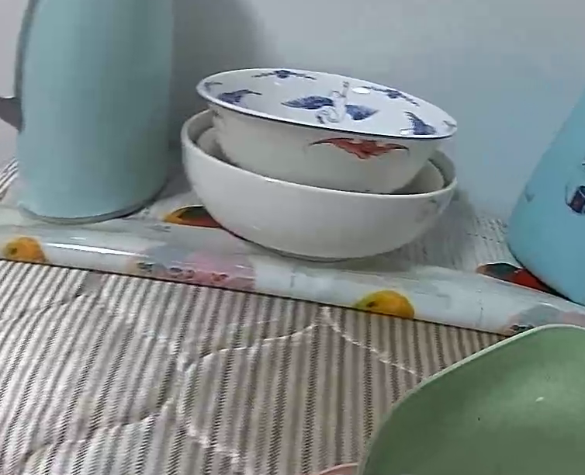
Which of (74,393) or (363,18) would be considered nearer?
(74,393)

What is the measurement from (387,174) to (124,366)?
0.187 metres

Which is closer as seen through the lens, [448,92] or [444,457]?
[444,457]

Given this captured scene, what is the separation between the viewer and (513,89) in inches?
16.01

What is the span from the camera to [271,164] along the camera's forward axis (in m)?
0.284

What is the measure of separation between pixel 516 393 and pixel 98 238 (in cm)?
26.6

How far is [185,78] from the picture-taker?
424 mm

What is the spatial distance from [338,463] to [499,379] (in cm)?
11.2

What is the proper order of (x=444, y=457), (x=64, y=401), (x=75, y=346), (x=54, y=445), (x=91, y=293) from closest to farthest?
1. (x=444, y=457)
2. (x=54, y=445)
3. (x=64, y=401)
4. (x=75, y=346)
5. (x=91, y=293)

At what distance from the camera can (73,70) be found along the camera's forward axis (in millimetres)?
286

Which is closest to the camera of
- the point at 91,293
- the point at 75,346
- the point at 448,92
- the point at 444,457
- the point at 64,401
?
the point at 444,457

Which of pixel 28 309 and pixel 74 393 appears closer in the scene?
pixel 74 393

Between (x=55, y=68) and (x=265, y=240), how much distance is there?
0.192 meters

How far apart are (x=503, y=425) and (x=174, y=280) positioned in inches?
8.80

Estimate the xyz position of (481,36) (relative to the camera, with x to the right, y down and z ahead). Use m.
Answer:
(0.157, -0.193, 0.385)

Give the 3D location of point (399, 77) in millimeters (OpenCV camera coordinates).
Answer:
(90, -151, 415)

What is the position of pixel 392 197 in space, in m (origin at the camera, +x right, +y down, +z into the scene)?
(0.055, -0.023, 0.265)

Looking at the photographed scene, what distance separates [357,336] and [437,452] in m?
0.165

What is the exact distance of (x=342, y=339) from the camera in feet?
0.932

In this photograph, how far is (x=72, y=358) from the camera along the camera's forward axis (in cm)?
24.8

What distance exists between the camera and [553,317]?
29.5 cm

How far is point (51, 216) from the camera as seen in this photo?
338 mm

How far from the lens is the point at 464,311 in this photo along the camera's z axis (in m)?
0.293
